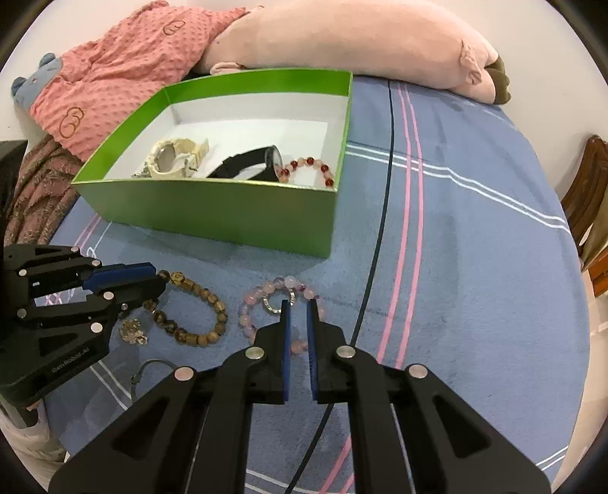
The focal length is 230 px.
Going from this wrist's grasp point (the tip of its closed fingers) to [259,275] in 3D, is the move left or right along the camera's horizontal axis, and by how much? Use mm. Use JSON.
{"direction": "left", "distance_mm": 32}

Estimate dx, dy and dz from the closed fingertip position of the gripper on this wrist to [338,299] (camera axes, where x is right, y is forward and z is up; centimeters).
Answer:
(2.6, 3.2, 0.1)

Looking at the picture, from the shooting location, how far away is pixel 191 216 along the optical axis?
163 millimetres

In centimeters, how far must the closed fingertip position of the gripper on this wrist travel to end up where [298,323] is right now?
3.0

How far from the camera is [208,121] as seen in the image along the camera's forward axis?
29.4cm

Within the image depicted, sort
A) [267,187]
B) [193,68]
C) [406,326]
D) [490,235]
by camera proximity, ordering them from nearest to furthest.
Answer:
[267,187] → [406,326] → [490,235] → [193,68]

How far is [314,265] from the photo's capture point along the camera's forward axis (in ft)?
0.574

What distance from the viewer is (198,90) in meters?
0.252

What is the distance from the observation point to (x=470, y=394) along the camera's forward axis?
11.3cm

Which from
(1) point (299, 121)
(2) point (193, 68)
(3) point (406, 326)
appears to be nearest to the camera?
(3) point (406, 326)

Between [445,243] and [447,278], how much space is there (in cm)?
3.4

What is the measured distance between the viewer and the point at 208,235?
7.25 inches

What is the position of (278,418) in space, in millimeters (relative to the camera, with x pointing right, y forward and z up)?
(-14, 122, -110)

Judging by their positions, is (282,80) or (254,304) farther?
(282,80)

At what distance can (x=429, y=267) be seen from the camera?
16.7 centimetres

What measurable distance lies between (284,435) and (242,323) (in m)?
0.085

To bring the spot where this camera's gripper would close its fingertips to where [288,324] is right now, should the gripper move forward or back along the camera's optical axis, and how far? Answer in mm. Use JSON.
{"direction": "back", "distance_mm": 28}

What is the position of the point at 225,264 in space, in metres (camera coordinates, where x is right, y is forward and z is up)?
(-0.059, 0.179, -0.013)

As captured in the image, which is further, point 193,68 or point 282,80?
point 193,68

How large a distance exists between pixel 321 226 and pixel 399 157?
6.29 inches

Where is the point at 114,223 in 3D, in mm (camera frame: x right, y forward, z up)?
(-221, 212, 29)

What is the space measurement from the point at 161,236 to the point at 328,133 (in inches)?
8.55

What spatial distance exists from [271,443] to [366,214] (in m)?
0.193

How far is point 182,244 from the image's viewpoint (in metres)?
0.191

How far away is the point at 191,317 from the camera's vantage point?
6.25 inches

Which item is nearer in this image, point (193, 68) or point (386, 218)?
point (386, 218)

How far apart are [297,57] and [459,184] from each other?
1.219 feet
